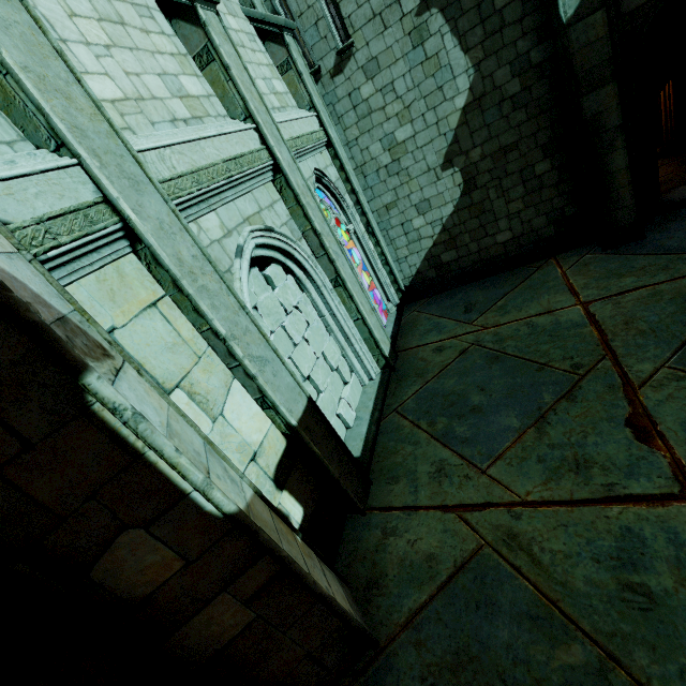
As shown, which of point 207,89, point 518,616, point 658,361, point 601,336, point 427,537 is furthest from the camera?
point 601,336

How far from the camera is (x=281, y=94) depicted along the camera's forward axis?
751cm

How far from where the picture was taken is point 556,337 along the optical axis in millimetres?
6234

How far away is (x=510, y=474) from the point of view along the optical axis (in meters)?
4.62

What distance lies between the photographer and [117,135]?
3229mm

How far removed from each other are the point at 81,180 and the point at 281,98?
19.8 ft

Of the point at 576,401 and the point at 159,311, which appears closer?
the point at 159,311

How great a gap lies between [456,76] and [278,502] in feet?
29.5

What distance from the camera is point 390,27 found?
7.32m

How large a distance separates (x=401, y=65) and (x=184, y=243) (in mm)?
7149

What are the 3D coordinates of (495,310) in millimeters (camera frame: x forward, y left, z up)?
(7824, -3484, 746)

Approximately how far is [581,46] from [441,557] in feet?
28.8

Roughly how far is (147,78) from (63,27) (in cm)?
88

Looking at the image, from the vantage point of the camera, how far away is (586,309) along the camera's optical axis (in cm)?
644

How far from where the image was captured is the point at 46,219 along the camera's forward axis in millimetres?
2635

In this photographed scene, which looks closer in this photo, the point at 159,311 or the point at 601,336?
the point at 159,311

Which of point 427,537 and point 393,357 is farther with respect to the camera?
point 393,357

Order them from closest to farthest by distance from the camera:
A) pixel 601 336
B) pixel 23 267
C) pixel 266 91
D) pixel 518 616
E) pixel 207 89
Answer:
pixel 23 267, pixel 518 616, pixel 207 89, pixel 601 336, pixel 266 91

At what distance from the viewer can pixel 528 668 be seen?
311 cm

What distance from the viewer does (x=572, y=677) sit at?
294 centimetres

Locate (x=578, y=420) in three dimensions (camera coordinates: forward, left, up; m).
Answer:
(4.76, -3.27, -1.08)

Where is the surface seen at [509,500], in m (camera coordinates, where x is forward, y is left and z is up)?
(4.36, -2.12, -2.00)

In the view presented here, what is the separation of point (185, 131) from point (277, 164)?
68.2 inches
